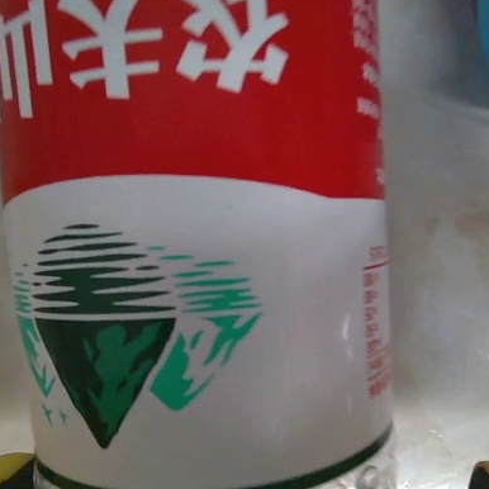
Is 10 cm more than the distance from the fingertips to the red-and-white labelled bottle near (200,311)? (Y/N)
Y
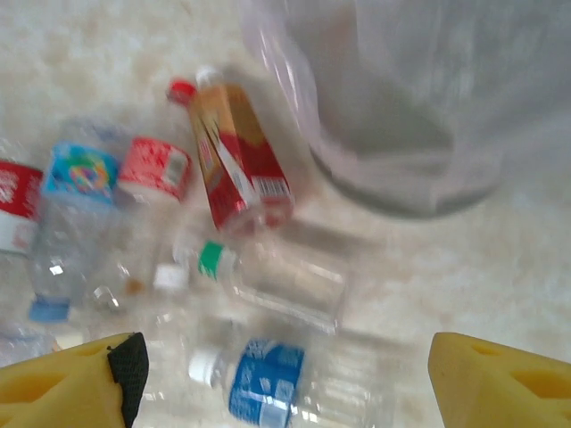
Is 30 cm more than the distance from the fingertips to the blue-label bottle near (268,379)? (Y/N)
Y
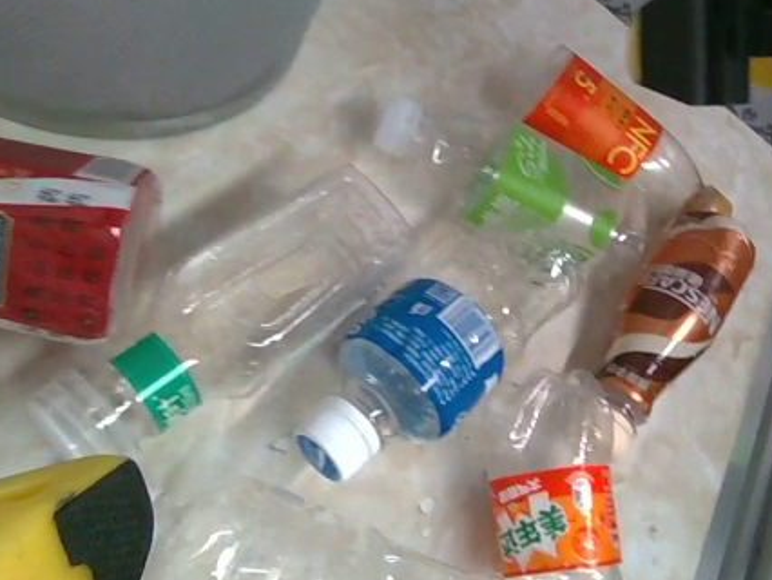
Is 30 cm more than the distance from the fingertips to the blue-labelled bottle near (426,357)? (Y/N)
Y
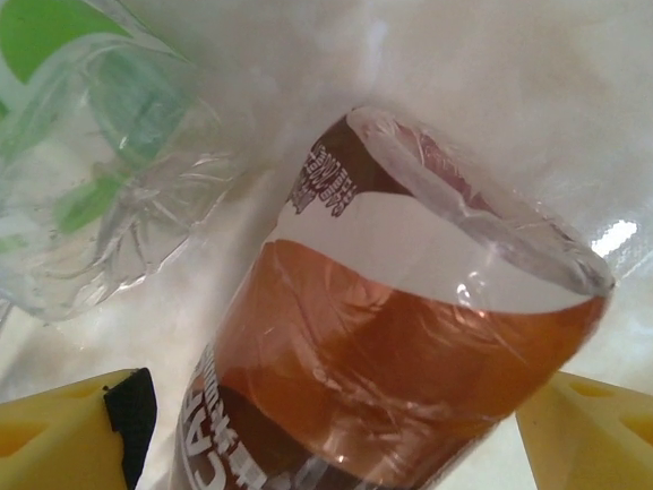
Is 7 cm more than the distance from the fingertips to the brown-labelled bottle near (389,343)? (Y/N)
Y
